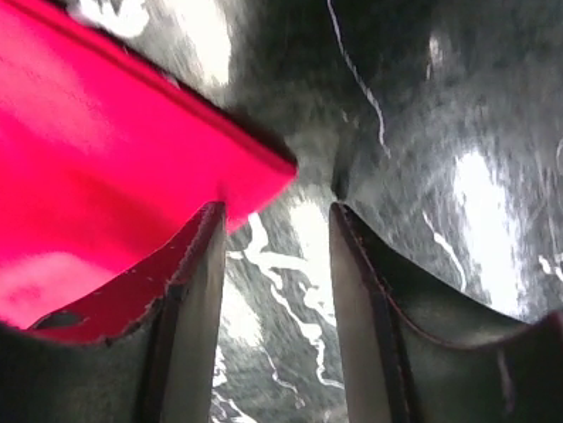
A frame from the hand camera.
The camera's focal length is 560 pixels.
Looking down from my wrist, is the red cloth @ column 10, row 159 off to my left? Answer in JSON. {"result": true}
